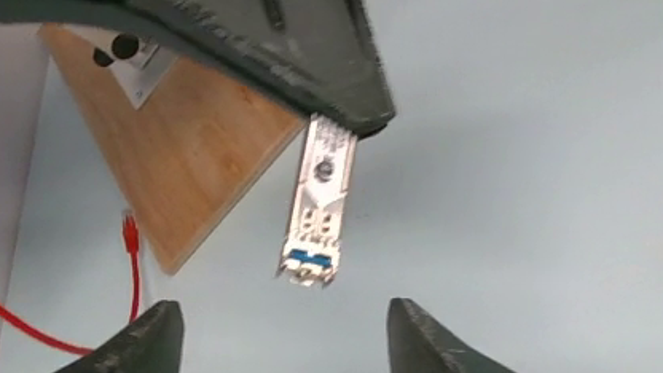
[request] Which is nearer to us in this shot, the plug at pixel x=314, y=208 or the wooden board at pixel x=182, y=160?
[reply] the plug
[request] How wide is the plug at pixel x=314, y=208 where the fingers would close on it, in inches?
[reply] about 0.6 in
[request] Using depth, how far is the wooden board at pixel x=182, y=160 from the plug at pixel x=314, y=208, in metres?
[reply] about 0.424 m
